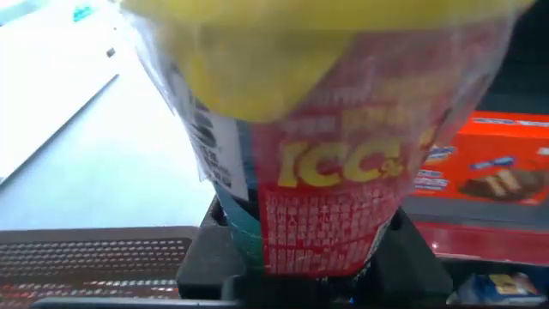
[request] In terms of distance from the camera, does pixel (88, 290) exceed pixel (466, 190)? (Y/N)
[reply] Y
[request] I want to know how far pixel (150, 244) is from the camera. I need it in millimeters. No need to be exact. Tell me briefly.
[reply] Roughly 359 millimeters from the viewpoint.
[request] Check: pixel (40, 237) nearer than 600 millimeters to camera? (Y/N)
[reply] Y
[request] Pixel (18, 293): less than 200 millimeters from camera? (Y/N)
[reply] N
